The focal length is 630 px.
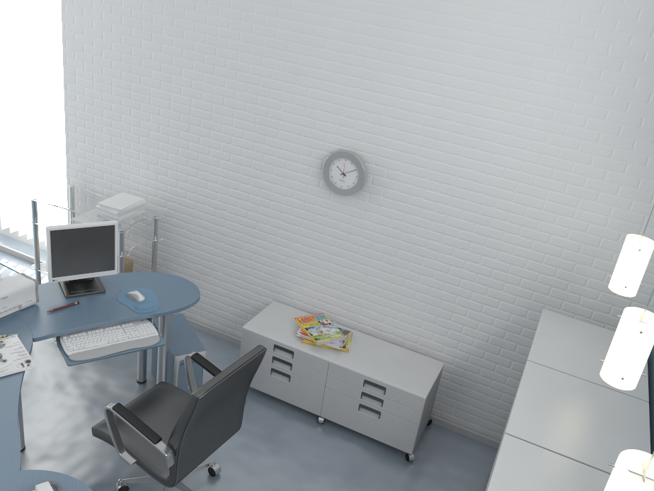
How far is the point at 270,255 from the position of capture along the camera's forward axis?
14.1 feet

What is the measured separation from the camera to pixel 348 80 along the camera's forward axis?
366cm

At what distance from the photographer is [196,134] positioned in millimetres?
4237

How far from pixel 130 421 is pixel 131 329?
677 millimetres

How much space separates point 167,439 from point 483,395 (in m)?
1.96

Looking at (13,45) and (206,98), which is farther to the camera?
(13,45)

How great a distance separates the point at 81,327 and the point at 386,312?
6.00 feet

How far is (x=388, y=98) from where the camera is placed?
3591mm

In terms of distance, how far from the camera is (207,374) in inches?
169

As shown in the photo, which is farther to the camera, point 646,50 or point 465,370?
point 465,370

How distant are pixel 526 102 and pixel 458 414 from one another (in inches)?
79.5

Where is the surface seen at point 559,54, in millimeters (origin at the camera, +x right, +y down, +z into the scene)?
(1171, -959, 3140)

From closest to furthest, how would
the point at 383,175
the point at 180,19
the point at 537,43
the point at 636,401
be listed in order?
the point at 636,401, the point at 537,43, the point at 383,175, the point at 180,19

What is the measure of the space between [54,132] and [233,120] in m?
1.70

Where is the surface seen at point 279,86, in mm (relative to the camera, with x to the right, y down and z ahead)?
(-293, -975, 3860)

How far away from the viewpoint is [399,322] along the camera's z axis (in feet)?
13.2

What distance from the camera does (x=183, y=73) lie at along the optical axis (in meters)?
4.12

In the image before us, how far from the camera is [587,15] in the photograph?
3.03 metres

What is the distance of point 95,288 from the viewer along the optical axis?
3606 millimetres

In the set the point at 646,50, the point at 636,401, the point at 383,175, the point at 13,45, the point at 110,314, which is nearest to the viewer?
the point at 636,401

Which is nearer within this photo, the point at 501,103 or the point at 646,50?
the point at 646,50

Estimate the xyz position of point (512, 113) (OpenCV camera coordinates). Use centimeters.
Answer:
(99, -70, 333)

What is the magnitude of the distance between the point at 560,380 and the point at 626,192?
1116 millimetres
